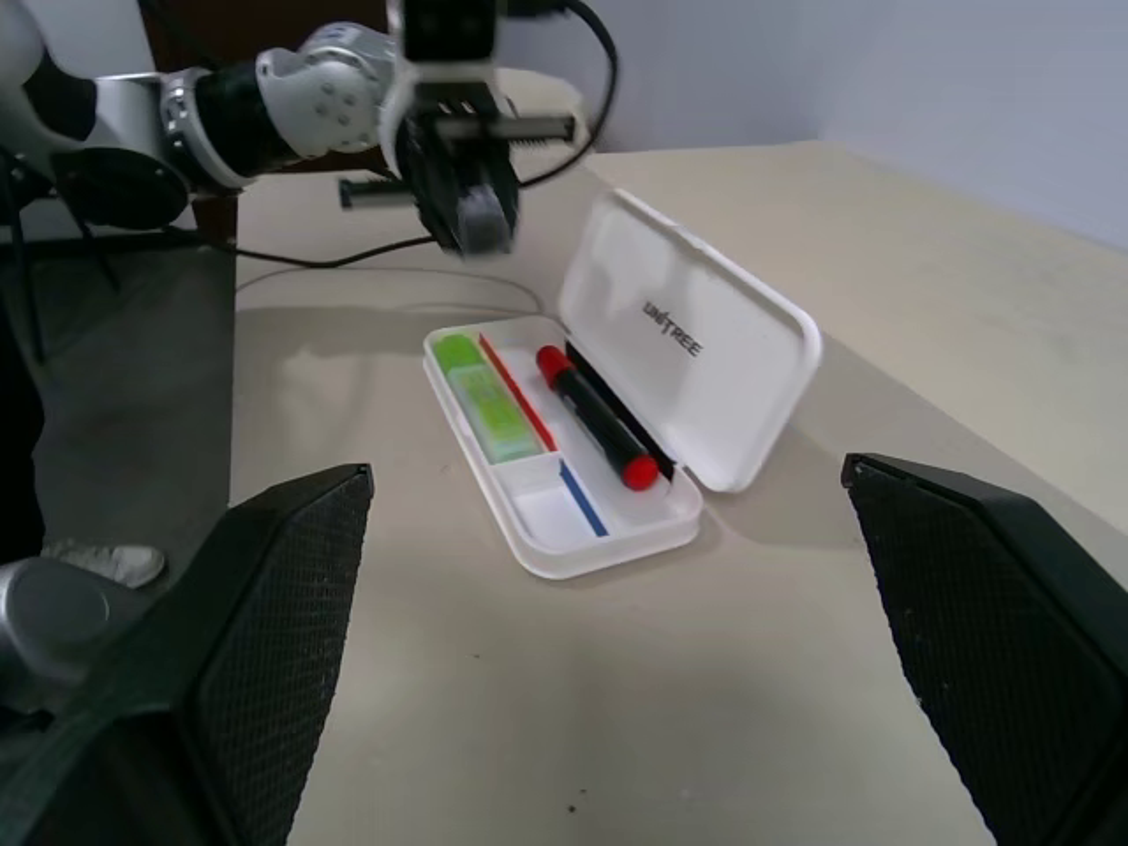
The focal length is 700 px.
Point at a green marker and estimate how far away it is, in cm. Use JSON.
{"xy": [506, 439], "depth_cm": 33.4}
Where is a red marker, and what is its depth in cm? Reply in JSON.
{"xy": [628, 457], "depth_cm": 31.1}
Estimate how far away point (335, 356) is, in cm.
41.9
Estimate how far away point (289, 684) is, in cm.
7.0
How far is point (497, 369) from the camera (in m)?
0.379
